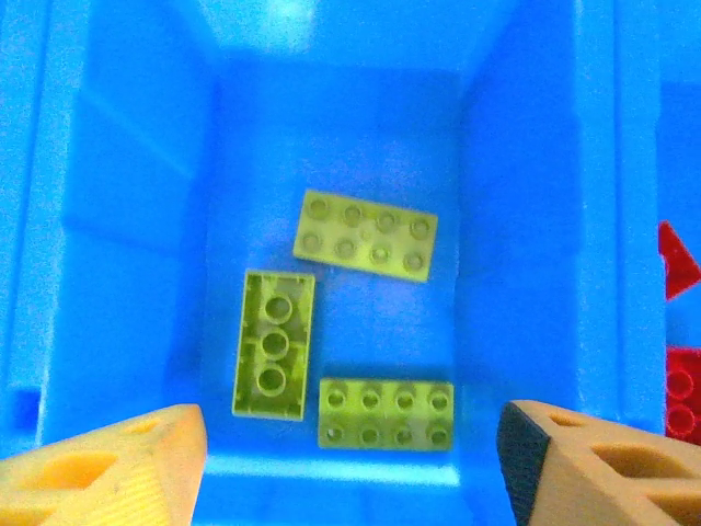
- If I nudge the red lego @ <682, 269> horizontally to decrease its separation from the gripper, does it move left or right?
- left
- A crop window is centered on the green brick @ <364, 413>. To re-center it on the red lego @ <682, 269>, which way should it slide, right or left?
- right
